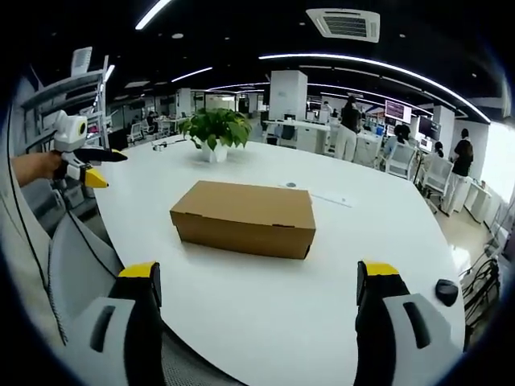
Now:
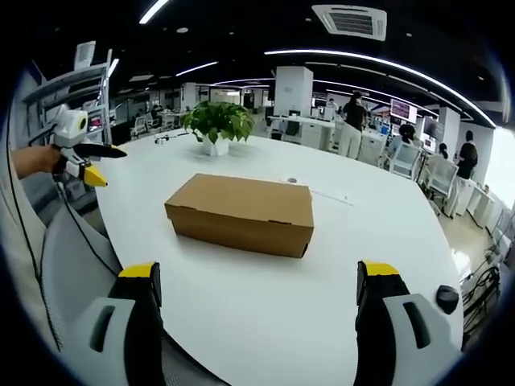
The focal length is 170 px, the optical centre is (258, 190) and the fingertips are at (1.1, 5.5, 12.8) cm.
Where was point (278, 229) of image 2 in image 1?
[281, 232]
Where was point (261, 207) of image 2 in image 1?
[263, 211]
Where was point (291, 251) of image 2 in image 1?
[294, 253]
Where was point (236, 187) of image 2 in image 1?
[239, 194]
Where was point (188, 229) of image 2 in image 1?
[193, 235]
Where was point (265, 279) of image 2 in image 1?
[269, 280]
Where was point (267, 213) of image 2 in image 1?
[271, 217]
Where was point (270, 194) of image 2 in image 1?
[272, 199]
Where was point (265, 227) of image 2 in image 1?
[268, 231]
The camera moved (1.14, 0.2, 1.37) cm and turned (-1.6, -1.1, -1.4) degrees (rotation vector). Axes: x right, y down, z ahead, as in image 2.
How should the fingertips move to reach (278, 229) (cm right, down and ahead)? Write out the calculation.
Same point in image 1: (281, 232)
Lens distortion: small
Corrected for the turn = (281, 232) rotated by (1.6, 1.1, 1.4) degrees = (283, 228)
Shift in x = 283 - 278 = 5 px, too small to triangulate
Depth: about 28.7 cm
Right of the camera: about 3.4 cm
Down from the camera: about 6.9 cm
From the fingertips = (right, down, depth) - fingertips = (3.4, 6.9, 28.7) - (1.1, 5.5, 12.8) = (2.3, 1.4, 15.9) cm
Between the fingers? no
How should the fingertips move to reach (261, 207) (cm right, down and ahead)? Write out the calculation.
Same point in image 1: (263, 211)
Lens distortion: small
Corrected for the turn = (263, 211) rotated by (1.6, 1.1, 1.4) degrees = (266, 206)
Shift in x = 266 - 261 = 5 px, too small to triangulate
Depth: about 32.0 cm
Right of the camera = (x - centre x) * depth / focal length = (261 - 258) * 32.0 / 170 = 0.6 cm
Down from the camera = (y - centre y) * depth / focal length = (207 - 190) * 32.0 / 170 = 3.2 cm
From the fingertips = (right, down, depth) - fingertips = (0.6, 3.2, 32.0) - (1.1, 5.5, 12.8) = (-0.5, -2.3, 19.2) cm
Between the fingers? no
